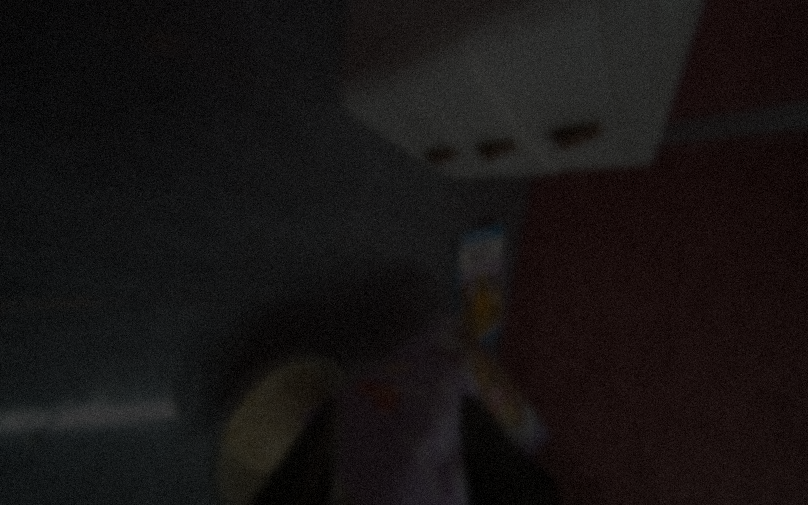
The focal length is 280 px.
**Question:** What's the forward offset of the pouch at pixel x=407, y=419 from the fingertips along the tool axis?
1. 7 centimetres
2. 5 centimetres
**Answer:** 1

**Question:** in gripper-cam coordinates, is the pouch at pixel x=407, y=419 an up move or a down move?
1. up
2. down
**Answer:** 2

